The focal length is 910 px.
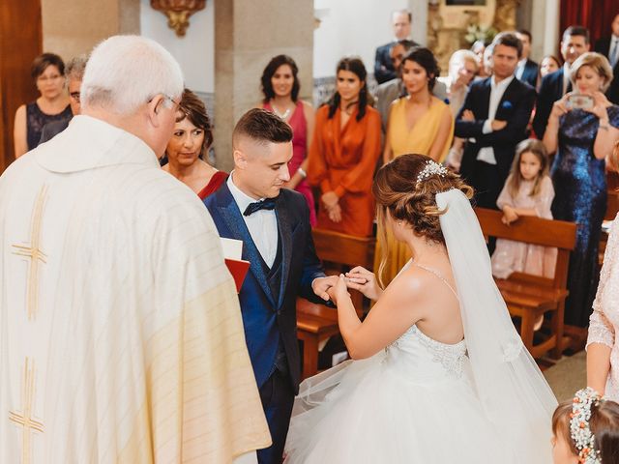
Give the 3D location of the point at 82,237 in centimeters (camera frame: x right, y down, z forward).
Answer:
(-53, 1, 213)

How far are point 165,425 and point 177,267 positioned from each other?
14.9 inches

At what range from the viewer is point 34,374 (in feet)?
7.52

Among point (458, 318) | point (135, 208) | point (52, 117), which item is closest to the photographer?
point (135, 208)

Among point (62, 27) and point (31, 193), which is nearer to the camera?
point (31, 193)

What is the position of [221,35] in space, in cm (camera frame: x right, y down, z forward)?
(-64, -143, 661)

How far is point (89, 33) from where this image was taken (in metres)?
6.84

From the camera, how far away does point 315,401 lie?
3592mm

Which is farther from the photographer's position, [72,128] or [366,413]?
[366,413]

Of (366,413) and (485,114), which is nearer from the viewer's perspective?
(366,413)

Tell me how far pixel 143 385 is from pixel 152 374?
0.03 m

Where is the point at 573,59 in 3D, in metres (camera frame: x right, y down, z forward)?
(2.24, -1.47, 7.73)

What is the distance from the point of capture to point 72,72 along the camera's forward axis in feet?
15.1

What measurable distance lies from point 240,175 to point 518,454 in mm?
1350

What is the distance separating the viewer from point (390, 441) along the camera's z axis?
306 centimetres

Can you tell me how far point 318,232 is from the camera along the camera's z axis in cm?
562

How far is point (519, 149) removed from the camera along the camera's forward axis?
5.93 meters

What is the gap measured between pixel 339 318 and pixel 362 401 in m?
0.32

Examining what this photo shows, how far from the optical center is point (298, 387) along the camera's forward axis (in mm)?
3322

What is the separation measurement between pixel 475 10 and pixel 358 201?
7897 mm

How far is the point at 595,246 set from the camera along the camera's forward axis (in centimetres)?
607

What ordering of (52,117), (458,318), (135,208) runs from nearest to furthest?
(135,208), (458,318), (52,117)

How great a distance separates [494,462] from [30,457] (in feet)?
4.88
